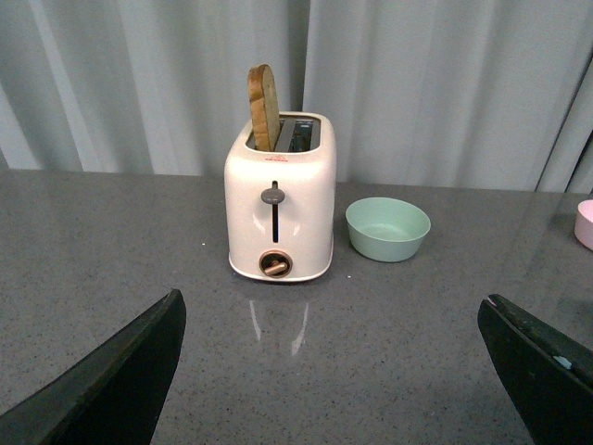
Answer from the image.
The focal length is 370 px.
1. Teleop check — nudging the hand 20 cm forward, would it still be short of the toaster? Write 1 for yes and 0 for no.
1
2. does the tool need to go right to center on the toaster
Write 1 for yes and 0 for no.
0
